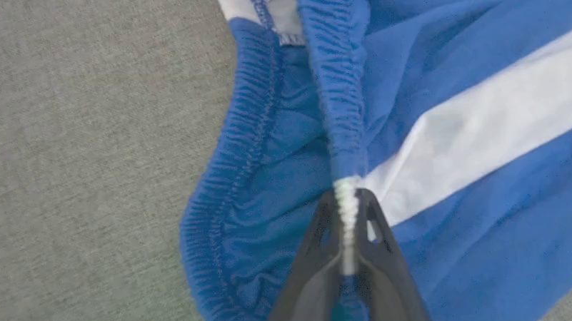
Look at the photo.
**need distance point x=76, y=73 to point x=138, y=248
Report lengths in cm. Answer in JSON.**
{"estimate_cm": 7.1}

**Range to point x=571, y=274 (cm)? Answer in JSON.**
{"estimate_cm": 11.4}

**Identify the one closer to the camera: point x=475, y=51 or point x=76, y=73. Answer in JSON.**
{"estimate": "point x=475, y=51"}

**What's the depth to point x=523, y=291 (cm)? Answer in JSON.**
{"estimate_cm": 11.4}

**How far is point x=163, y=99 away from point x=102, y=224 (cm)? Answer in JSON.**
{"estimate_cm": 4.9}

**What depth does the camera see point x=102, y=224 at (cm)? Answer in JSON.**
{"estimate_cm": 12.9}

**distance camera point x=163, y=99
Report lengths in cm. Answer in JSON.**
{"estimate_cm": 13.7}

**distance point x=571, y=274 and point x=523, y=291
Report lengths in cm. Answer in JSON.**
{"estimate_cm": 2.1}

